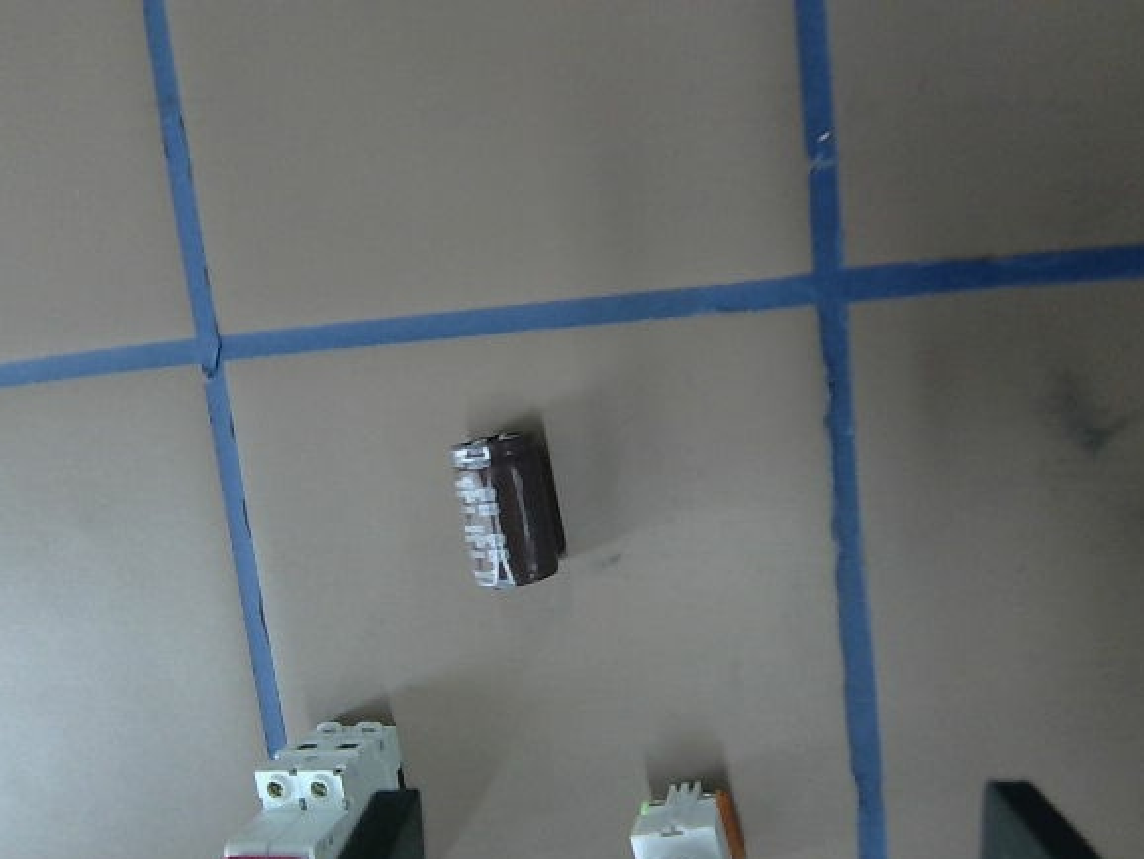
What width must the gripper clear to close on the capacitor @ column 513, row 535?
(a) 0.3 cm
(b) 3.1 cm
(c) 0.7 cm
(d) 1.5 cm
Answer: (b)
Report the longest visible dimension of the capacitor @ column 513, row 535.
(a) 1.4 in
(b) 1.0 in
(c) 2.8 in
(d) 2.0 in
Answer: (d)
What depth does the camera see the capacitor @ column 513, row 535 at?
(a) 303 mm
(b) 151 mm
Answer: (a)
